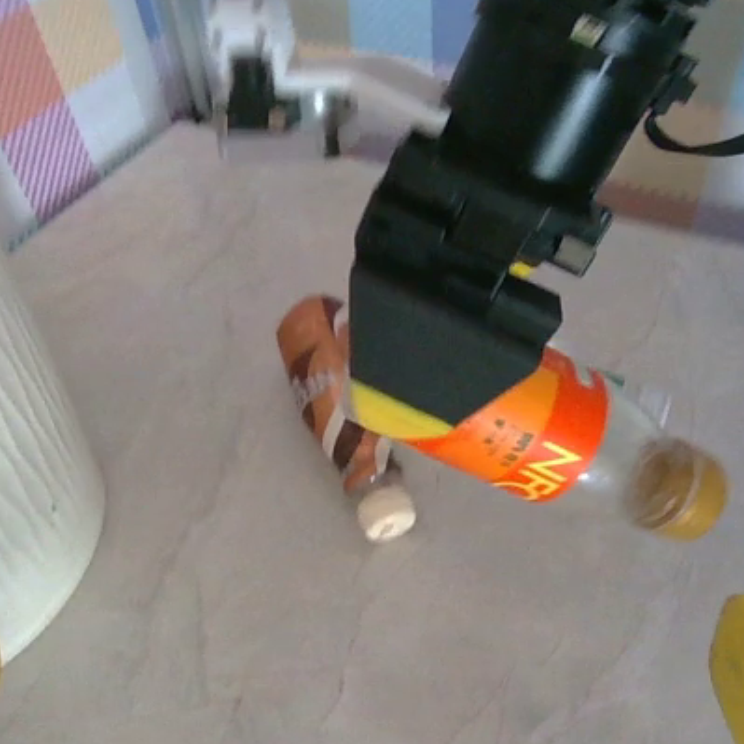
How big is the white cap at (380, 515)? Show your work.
Real size ≈ 3.1 cm
Opposite edges: (362, 525), (410, 501)
Apparent size = √((410 − 362)² + (525 − 501)²) = 54 px
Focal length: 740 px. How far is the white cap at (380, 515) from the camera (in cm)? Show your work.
Depth = focal length × real size / apparent size = 740 × 3.1 / 54 = 42.5 cm
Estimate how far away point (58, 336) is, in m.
0.590
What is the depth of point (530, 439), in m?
0.263
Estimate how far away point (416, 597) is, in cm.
40.9
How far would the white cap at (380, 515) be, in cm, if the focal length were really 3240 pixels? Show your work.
Depth = focal length × real size / apparent size = 3240 × 3.1 / 54 = 186.0 cm
